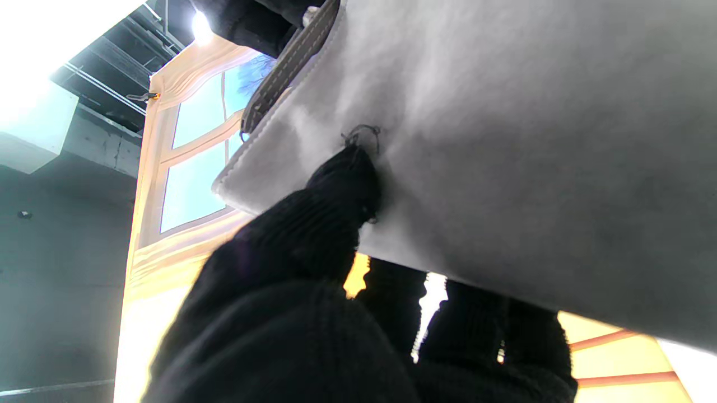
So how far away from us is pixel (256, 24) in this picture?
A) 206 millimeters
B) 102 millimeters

A)

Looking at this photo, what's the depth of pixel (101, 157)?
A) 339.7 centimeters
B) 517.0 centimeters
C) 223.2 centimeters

C)

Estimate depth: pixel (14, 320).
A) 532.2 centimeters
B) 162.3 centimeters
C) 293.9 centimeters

B)

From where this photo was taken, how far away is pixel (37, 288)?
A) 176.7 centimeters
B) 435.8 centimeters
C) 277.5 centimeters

A)

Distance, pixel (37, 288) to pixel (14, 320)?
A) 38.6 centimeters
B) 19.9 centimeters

B)

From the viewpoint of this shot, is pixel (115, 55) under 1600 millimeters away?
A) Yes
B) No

B)

